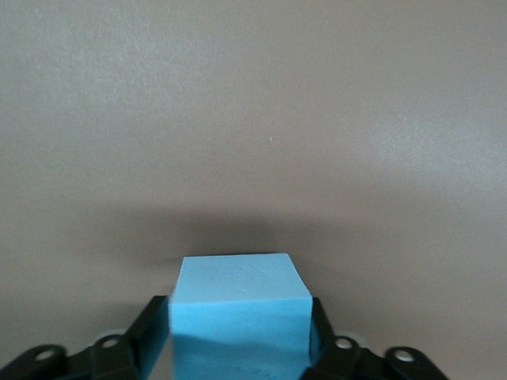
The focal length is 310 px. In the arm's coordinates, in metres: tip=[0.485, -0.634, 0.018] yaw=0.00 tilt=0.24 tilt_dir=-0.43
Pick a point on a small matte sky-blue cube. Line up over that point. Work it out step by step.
Small matte sky-blue cube: pixel (240, 312)
Going straight down, the gripper lands at: (236, 309)
Offset right in the picture ≈ -0.003 m
Offset up in the picture ≈ 0.019 m
Picture right, in the arm's axes = (cos(yaw), sin(yaw)) = (cos(0.00), sin(0.00)) = (1.000, 0.000)
Picture up, in the arm's axes = (-sin(yaw), cos(yaw)) = (0.000, 1.000)
Move = offset right · picture right + offset up · picture up = -0.003 · (1.000, 0.000) + 0.019 · (0.000, 1.000) = (-0.003, 0.019) m
Goal = tip + move = (0.485, -0.634) + (-0.003, 0.019) = (0.482, -0.615) m
Distance to move = √((-0.003)² + 0.019²) = 0.019 m
Lined up before the move (within 0.02 m)? 0.019 < 0.02, so yes
